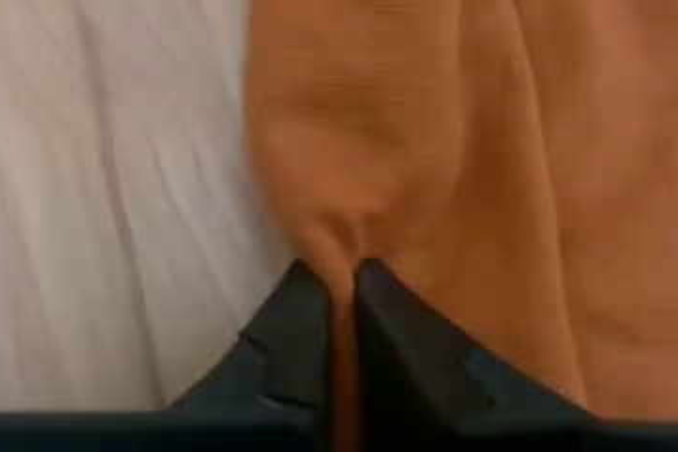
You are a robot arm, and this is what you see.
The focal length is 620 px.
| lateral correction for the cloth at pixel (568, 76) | Right |
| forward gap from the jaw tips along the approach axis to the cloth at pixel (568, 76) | 0.030 metres |
